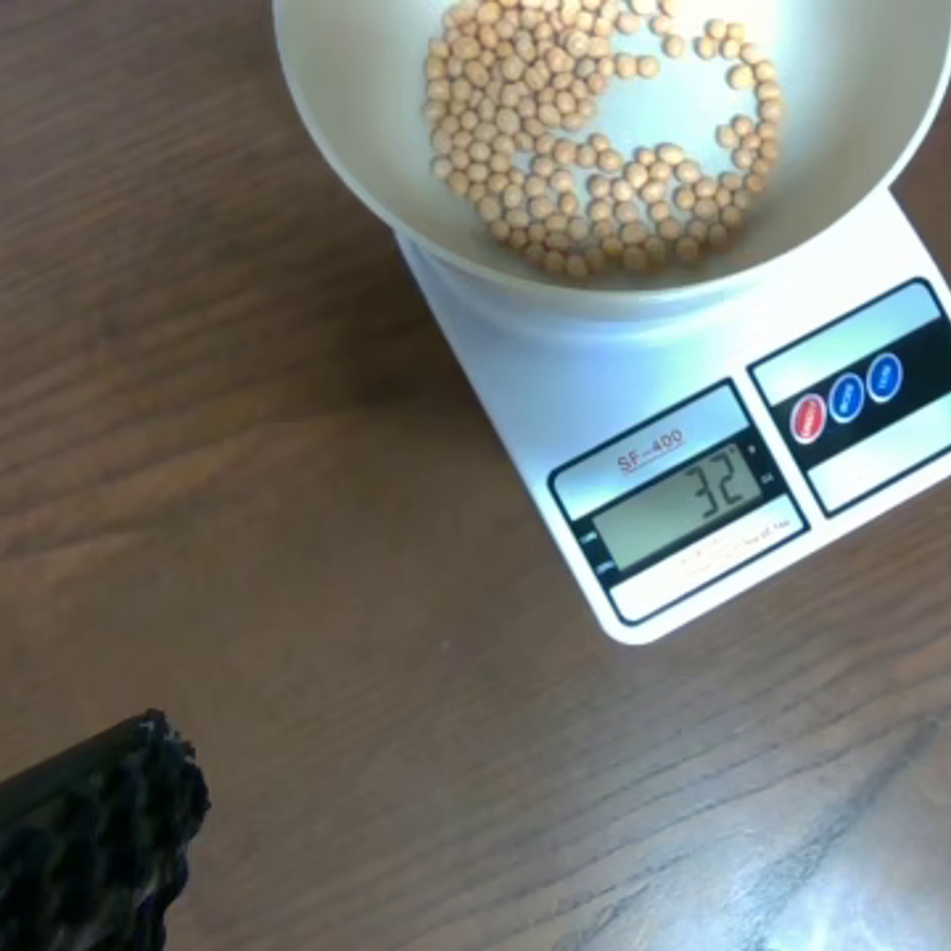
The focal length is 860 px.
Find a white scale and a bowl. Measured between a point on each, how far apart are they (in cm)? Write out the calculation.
White scale: pixel (722, 431), depth ≈ 27.4 cm
Bowl: pixel (865, 51), depth ≈ 24.0 cm
Difference across the image ≈ 11.1 cm
Depth difference = 27.4 - 24.0 = 3.4 cm
Straight-line distance = √(difference across the image² + depth difference²) = √(11.1² + 3.4²) = 11.6 cm
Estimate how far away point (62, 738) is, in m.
0.277
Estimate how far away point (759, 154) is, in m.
0.264
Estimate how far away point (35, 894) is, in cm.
7.3
